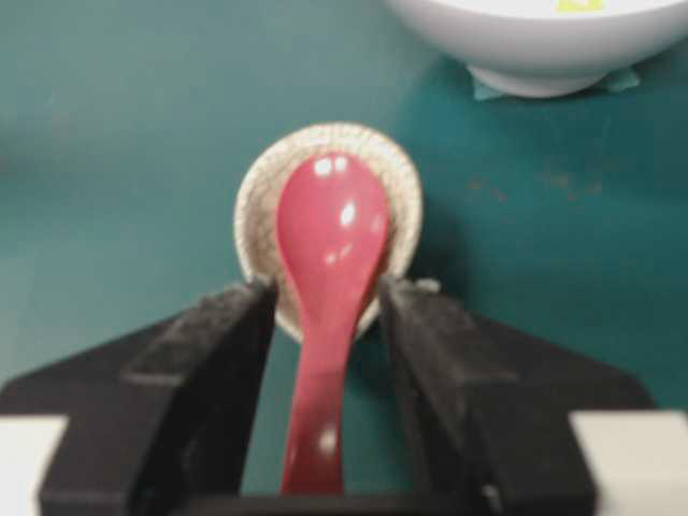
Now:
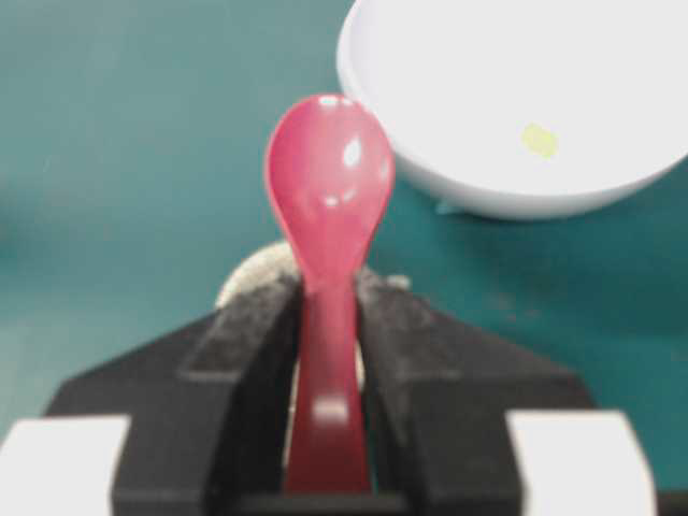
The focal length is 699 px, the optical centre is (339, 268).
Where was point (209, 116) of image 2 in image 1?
[218, 34]
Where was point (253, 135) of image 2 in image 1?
[266, 47]
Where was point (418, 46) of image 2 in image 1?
out of view
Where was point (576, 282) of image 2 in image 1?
[644, 153]
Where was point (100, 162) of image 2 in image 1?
[105, 89]
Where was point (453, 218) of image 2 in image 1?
[494, 104]
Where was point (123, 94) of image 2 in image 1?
[126, 23]
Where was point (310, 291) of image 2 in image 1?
moved
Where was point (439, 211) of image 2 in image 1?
[477, 97]
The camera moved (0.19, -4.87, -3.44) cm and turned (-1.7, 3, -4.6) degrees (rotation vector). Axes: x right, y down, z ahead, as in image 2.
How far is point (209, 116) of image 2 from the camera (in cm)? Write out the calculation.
Same point in image 1: (218, 34)
Lens distortion: small
With the camera's turn undone = (218, 34) rotated by (1.7, -3, 4.6) degrees = (199, -2)
Parallax in y = -2 - 116 = -118 px
Pixels from centre = -2 - 268 = -270 px
Depth = (focal length · move down - pixels from centre · move ahead) / parallax = (699 · (-4.87) - (-270) · (-3.44)) / (-118) = (-3404.13 - 928.8) / (-118) = -4332.93 / (-118) = 36.7 cm
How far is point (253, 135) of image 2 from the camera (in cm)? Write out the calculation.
Same point in image 1: (266, 47)
Lens distortion: small
With the camera's turn undone = (266, 47) rotated by (1.7, -3, 4.6) degrees = (247, 16)
Parallax in y = 16 - 135 = -119 px
Pixels from centre = 16 - 268 = -252 px
Depth = (focal length · move down - pixels from centre · move ahead) / parallax = (699 · (-4.87) - (-252) · (-3.44)) / (-119) = (-3404.13 - 866.88) / (-119) = -4271.01 / (-119) = 35.9 cm
